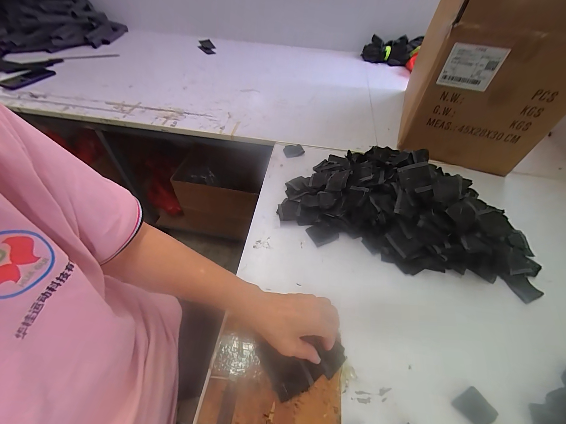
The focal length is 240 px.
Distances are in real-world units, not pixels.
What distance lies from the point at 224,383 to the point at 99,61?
141.3cm

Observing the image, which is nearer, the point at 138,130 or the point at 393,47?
the point at 138,130

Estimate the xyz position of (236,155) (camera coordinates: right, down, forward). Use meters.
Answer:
(-0.188, -0.230, 0.973)

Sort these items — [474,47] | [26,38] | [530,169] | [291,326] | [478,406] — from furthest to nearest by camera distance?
[26,38] > [530,169] > [474,47] > [478,406] > [291,326]

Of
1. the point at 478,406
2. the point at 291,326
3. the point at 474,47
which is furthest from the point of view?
the point at 474,47

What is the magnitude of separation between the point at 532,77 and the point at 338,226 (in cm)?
49.8

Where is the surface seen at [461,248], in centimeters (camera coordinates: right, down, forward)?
(30.3, 6.3, 40.5)

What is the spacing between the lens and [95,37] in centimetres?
118.9

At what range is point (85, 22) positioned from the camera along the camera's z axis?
1190 millimetres

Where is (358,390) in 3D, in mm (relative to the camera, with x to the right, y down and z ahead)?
(104, 247, 330)

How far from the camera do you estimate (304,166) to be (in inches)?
25.32

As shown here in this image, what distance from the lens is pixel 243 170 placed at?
40.02 inches

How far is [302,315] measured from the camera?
0.301 metres

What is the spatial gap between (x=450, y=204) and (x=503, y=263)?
16.9 centimetres

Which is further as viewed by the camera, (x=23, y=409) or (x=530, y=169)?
(x=530, y=169)

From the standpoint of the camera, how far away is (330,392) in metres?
0.318

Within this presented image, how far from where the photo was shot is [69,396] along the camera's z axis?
19.6 cm

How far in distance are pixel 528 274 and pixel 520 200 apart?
0.273 meters

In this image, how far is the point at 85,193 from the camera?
230mm

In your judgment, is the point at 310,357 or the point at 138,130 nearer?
the point at 310,357

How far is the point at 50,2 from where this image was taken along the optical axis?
111.4 cm

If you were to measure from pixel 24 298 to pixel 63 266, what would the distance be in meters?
0.029

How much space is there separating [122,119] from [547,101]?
43.73 inches
